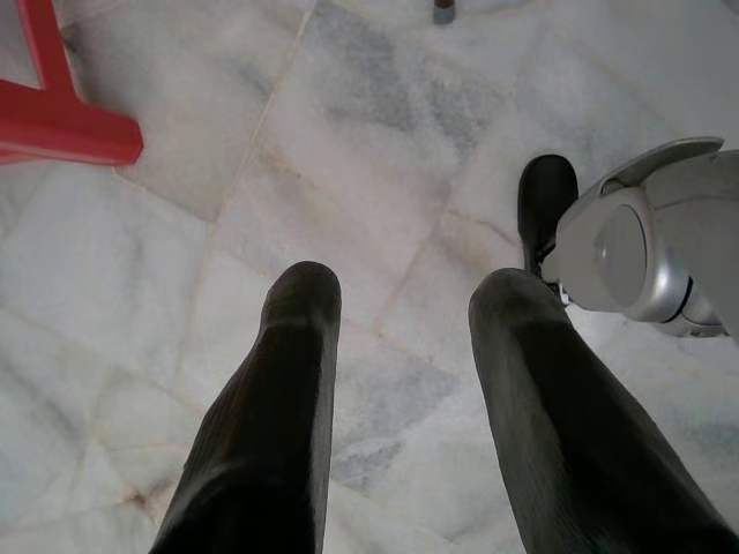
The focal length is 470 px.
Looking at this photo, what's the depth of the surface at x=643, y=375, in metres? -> 0.614 m.
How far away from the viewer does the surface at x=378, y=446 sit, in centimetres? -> 69.1 cm.
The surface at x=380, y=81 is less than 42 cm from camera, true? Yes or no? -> No.
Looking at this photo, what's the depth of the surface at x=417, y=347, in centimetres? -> 65.1 cm.
